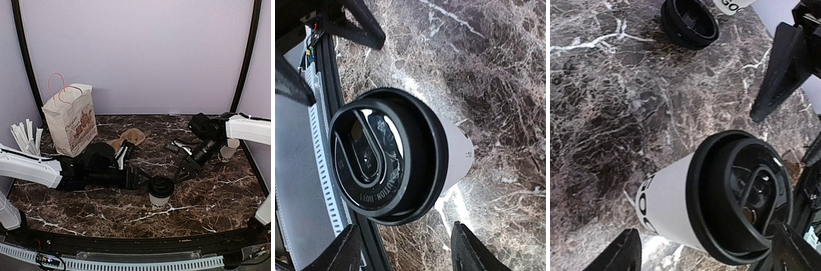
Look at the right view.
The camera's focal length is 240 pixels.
- range to the cup at <670, 203> from gripper tips: 2.2 inches
